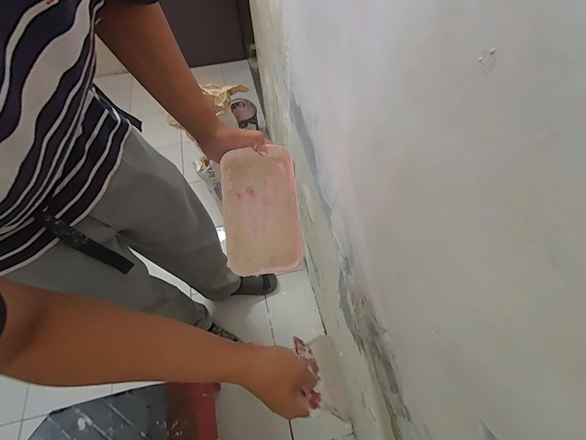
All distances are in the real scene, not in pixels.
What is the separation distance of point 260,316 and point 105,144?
0.889 m

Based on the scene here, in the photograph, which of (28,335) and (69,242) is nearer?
(28,335)

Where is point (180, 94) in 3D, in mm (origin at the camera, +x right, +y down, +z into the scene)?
(-167, -186, 447)

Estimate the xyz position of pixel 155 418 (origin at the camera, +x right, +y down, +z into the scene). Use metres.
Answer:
(-0.310, 0.445, 0.677)

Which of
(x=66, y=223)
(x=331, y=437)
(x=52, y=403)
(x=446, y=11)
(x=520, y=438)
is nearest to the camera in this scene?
(x=446, y=11)

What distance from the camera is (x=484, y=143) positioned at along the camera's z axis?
0.579 feet

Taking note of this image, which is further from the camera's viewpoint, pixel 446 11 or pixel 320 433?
pixel 320 433

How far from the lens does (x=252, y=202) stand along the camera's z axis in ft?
1.693

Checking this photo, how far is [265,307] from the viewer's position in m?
1.239

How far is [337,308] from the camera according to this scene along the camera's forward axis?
0.854m

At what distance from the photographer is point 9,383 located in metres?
1.167

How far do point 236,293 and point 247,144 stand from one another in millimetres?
918

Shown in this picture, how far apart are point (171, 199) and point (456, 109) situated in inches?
25.03

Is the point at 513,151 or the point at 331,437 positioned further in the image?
the point at 331,437

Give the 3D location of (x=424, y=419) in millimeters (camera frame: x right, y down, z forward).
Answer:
(165, 249, 377)

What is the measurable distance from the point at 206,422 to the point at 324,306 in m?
0.488

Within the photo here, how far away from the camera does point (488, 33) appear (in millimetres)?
159

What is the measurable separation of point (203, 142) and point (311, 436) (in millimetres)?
1032

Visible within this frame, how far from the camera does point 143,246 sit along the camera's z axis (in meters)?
0.799

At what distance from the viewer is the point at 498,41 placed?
15.5 cm

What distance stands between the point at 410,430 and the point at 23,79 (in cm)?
60.3

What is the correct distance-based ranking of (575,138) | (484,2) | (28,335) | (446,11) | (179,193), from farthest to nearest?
(179,193) > (28,335) > (446,11) > (484,2) > (575,138)

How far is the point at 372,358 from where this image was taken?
0.547 metres
